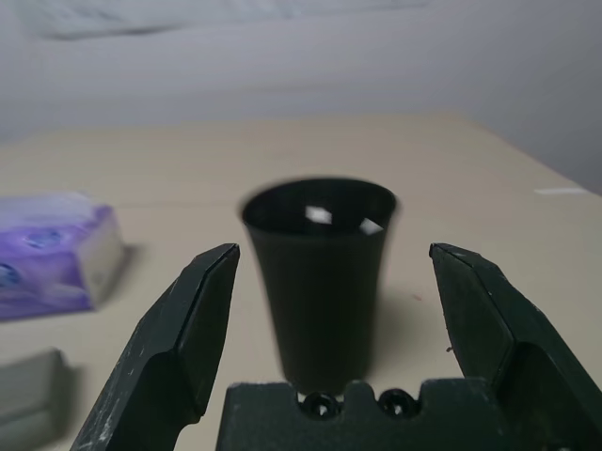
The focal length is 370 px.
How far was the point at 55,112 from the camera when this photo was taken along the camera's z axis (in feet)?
4.630

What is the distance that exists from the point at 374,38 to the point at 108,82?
95.3 centimetres

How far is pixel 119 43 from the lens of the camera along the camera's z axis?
4.174ft

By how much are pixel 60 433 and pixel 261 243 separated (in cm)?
16.3

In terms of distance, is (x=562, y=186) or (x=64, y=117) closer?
(x=562, y=186)

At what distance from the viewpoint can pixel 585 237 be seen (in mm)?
378

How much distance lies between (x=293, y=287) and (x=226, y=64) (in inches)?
49.50

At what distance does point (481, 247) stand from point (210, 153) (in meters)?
0.563

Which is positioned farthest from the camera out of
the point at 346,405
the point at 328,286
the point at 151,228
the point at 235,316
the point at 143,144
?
the point at 143,144

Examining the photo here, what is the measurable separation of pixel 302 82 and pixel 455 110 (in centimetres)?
54.5

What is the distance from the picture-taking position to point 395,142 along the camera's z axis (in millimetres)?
759

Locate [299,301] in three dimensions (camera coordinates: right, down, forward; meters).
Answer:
(0.001, 0.038, 0.191)

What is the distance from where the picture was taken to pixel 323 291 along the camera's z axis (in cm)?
18.4

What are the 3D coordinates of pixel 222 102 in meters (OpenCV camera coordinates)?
(-0.270, -0.447, 1.331)

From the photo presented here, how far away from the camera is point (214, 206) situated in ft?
1.666

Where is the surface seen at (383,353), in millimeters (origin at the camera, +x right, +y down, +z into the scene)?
(59, 87, 255)

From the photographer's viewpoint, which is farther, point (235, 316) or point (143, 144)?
point (143, 144)

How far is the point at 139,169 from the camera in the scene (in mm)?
694

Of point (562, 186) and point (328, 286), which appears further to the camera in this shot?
point (562, 186)

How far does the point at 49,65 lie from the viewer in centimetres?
133.1

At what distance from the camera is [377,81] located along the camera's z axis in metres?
1.258

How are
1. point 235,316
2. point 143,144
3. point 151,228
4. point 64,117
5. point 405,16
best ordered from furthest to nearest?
point 64,117 → point 405,16 → point 143,144 → point 151,228 → point 235,316

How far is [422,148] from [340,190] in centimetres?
52.6
